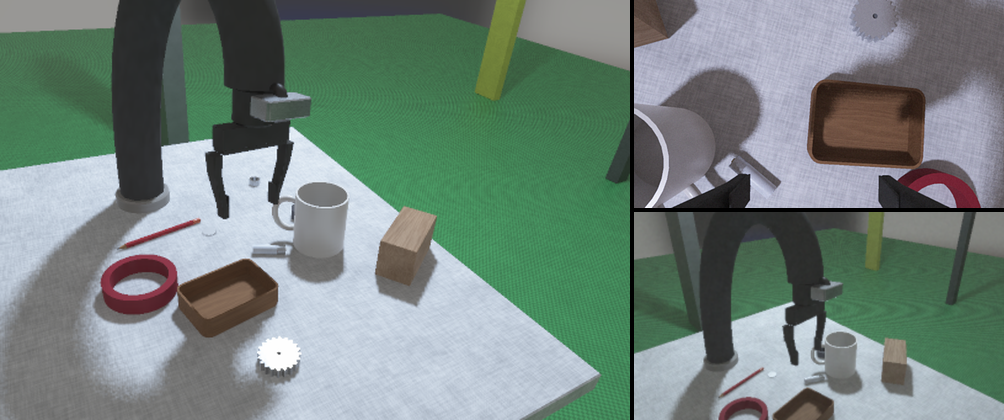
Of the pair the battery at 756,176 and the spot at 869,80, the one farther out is the spot at 869,80.
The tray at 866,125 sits 252 mm from the camera.
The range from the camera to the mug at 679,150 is 159 mm.
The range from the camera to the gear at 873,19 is 251 mm.
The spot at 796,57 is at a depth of 250 mm.
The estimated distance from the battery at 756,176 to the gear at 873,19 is 205 mm.
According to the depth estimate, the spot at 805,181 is 243 mm from the camera.
